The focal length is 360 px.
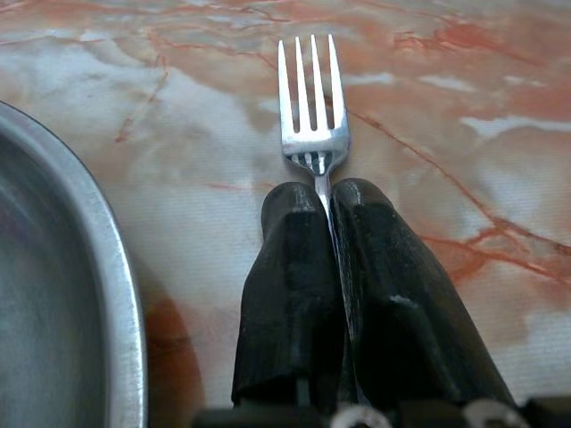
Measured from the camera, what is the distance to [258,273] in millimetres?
69

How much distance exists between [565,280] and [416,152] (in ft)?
0.200

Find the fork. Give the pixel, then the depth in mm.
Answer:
[316,142], 129 mm

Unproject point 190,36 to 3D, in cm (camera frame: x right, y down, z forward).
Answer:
(-4.9, -9.2, 18.7)

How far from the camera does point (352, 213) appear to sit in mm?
76

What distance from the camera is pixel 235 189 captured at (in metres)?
0.118

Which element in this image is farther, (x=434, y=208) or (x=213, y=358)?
(x=434, y=208)

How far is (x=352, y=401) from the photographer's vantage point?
8.0 cm

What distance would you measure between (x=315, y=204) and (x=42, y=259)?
0.066 metres

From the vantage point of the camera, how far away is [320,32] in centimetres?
19.5

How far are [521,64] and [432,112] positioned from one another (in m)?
0.069

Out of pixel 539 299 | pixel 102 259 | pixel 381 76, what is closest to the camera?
pixel 102 259

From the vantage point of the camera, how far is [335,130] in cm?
13.3

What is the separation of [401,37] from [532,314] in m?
0.150

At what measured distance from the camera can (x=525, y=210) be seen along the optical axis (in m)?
0.117

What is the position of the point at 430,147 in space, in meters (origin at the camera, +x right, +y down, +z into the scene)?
(0.055, -0.024, 0.136)

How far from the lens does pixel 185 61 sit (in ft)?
0.557

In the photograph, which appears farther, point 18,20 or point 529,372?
point 18,20
